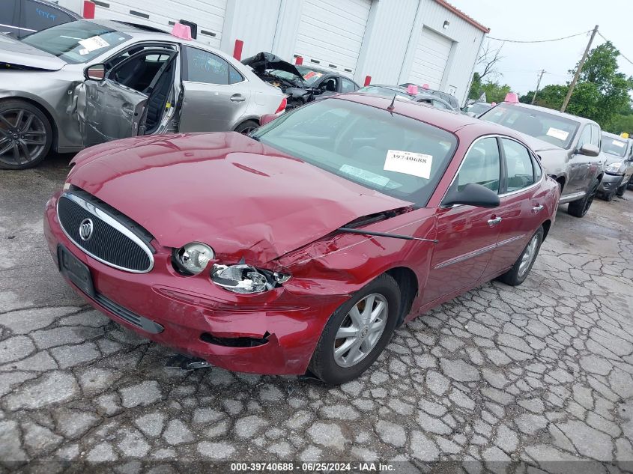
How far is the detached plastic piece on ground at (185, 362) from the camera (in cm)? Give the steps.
Edge pixels: (167, 360), (210, 366)
Actual span ≈ 21.9 cm
Span in pixels = √((210 − 167)² + (366 − 360)²) = 43 px
Focal length ≈ 520 px
Depth = focal length × actual span / span in pixels = 520 × 21.9 / 43 = 264.8 cm
